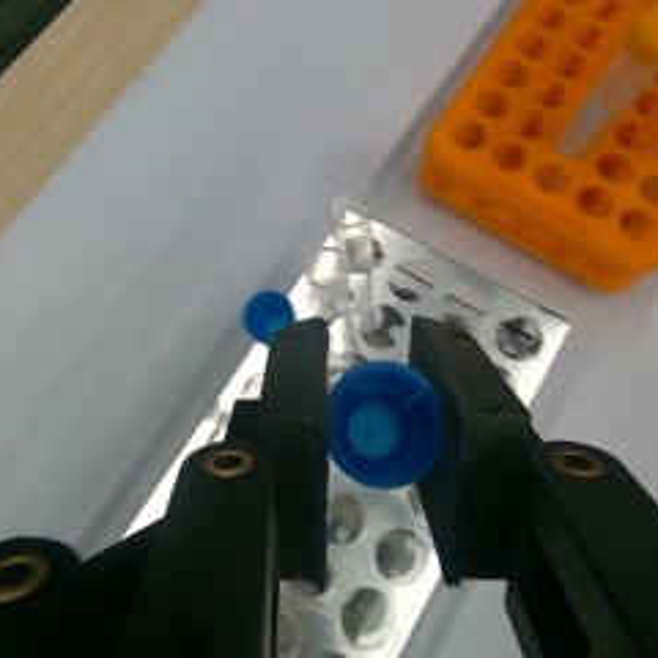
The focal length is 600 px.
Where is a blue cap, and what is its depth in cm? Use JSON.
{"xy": [382, 404], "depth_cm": 8.7}
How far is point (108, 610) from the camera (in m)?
0.063
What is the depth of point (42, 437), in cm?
29.4
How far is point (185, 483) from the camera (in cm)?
6.9
